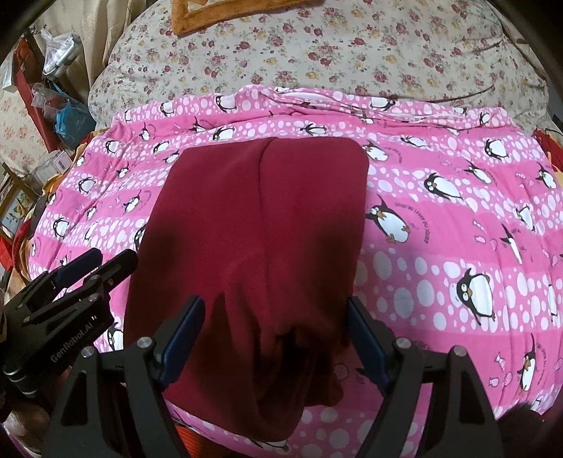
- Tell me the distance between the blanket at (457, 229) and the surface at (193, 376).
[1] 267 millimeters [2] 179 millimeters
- 1
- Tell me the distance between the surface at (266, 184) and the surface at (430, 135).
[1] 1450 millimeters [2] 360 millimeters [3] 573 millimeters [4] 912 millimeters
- 2
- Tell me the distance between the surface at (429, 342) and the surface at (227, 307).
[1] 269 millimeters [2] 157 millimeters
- 2
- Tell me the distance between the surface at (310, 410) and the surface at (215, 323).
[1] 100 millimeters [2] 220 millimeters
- 1
